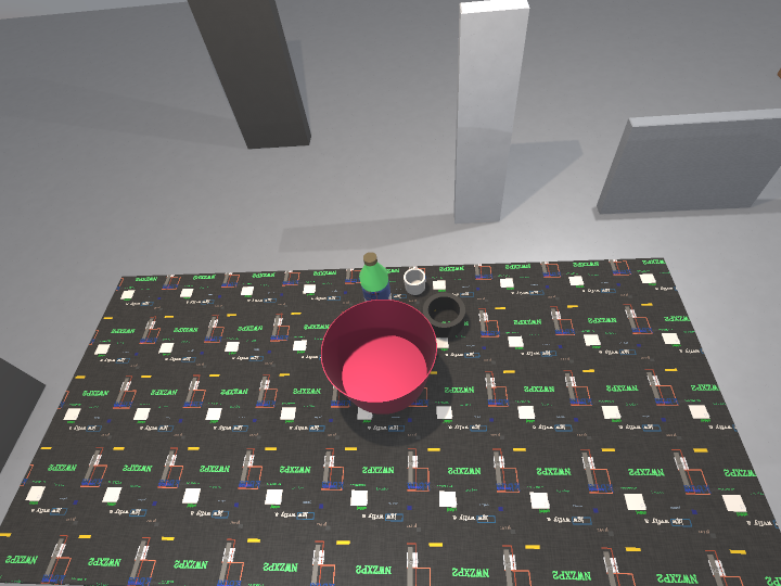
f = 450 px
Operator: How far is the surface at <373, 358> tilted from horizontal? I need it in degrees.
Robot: 0 deg
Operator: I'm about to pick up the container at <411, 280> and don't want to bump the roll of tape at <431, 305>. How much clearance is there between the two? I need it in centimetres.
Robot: 5 cm
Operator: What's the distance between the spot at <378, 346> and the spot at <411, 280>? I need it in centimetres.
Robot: 22 cm
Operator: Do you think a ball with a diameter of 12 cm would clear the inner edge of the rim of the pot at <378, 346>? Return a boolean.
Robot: true
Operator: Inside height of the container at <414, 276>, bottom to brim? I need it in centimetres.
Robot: 4 cm
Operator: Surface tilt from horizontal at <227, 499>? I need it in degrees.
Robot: 0 deg
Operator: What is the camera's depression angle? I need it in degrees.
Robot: 53 deg
